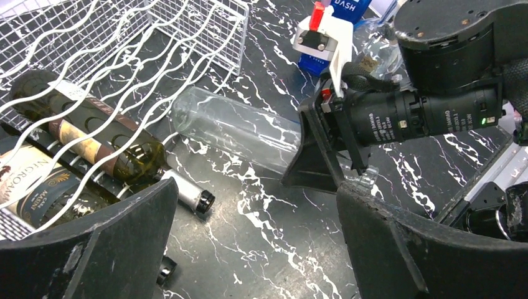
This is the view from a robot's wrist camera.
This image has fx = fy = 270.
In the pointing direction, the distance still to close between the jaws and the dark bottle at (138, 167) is 11.6 cm.
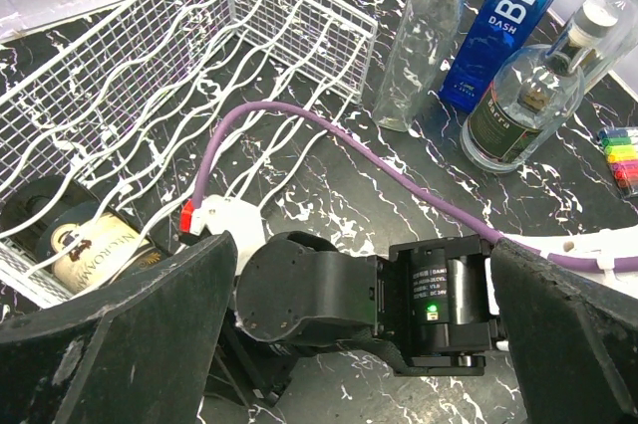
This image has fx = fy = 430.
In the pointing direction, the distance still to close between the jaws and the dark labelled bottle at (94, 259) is 10.4 cm.
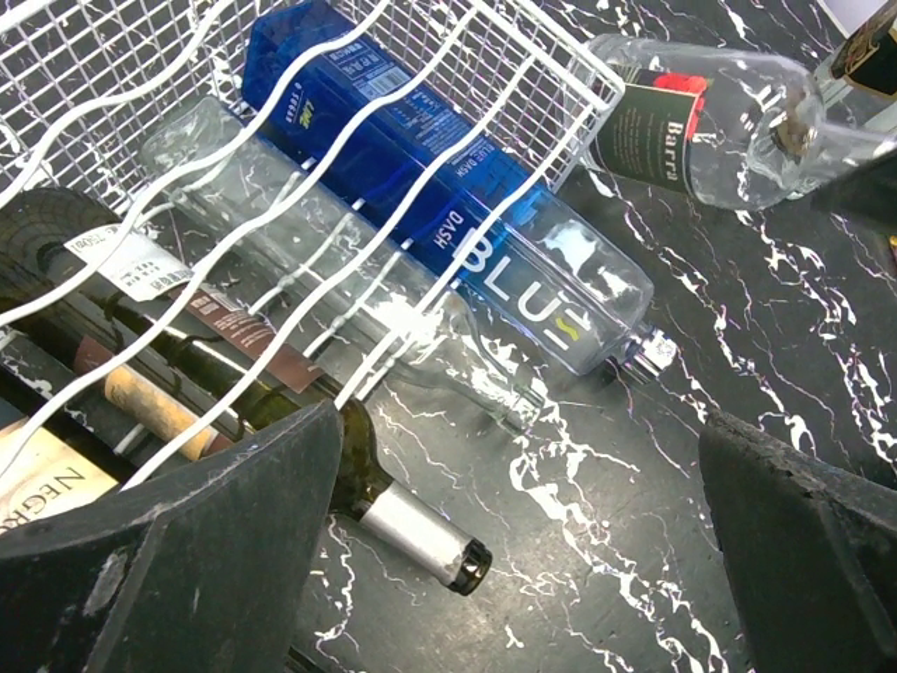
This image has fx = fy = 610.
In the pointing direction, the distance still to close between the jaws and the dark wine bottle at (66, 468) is 4.1 cm.
